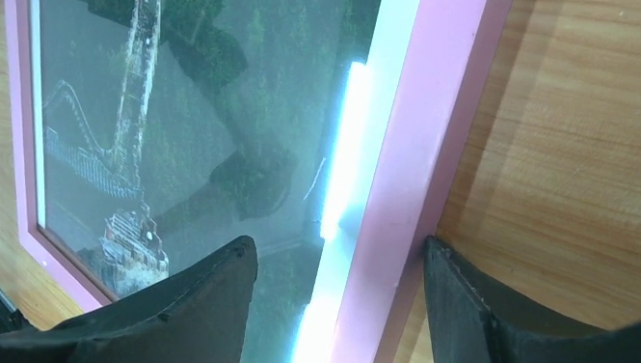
what is distance of the point at [415, 307] to the camera
In centimetres, please. -> In this image, the depth of the point at [415, 307] is roughly 15.5 centimeters.
Depth of the point at [97, 167] minus depth of the point at [386, 114] (centimetres)? -> Relative to the point at [386, 114], the point at [97, 167] is further back by 13.9 centimeters.
How distant is the point at [409, 251] from the point at [415, 307] (centimetres)? -> The point at [409, 251] lies at a distance from the point at [415, 307] of about 2.9 centimeters.
So is the point at [440, 75] further from the camera than 31 centimeters, would you say? -> No
What's the distance between the point at [600, 200] and the point at [370, 321] (centimetres)? -> The real-world distance between the point at [600, 200] and the point at [370, 321] is approximately 8.9 centimeters.
How far away from the viewer does the point at [600, 200] sit (centimetres)? -> The estimated depth of the point at [600, 200] from the camera is 11.3 centimeters.
